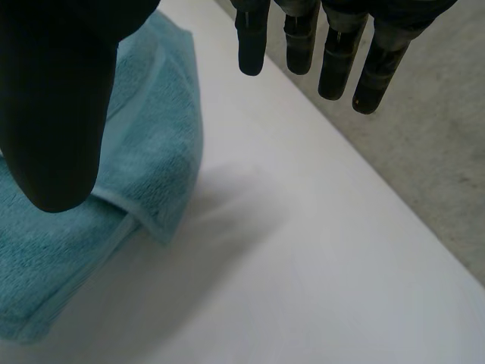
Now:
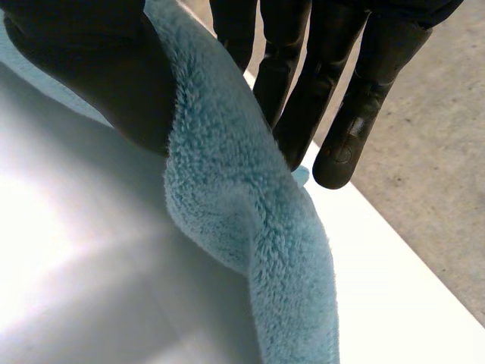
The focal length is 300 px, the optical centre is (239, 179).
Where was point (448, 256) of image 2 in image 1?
[420, 186]
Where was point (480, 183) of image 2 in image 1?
[452, 110]
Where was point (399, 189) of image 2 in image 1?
[374, 123]
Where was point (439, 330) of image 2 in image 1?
[405, 251]
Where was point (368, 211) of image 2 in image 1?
[343, 146]
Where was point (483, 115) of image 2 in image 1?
[458, 36]
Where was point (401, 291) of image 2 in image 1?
[370, 217]
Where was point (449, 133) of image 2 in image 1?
[423, 59]
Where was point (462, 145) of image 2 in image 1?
[437, 70]
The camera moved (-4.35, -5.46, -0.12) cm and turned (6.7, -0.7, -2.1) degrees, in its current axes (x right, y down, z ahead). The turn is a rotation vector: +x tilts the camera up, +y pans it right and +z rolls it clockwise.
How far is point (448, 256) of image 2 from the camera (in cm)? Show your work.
In image 1: (420, 186)
Lens distortion: small
Corrected for the turn = (420, 186) rotated by (-6.7, 0.7, 2.1) degrees = (426, 228)
Disparity in y = 228 - 256 = -28 px
Pixels from centre = 228 - 179 = 49 px
Depth = (focal length × move down - pixels from centre × move ahead) / disparity = (300 × (-5.46) - 49 × (-0.12)) / (-28) = (-1638 - (-5.88)) / (-28) = -1632.12 / (-28) = 58.3 cm
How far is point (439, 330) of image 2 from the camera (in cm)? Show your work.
In image 1: (405, 251)
Lens distortion: small
Corrected for the turn = (405, 251) rotated by (-6.7, 0.7, 2.1) degrees = (413, 296)
Disparity in y = 296 - 330 = -34 px
Pixels from centre = 296 - 179 = 117 px
Depth = (focal length × move down - pixels from centre × move ahead) / disparity = (300 × (-5.46) - 117 × (-0.12)) / (-34) = (-1638 - (-14.04)) / (-34) = -1623.96 / (-34) = 47.8 cm
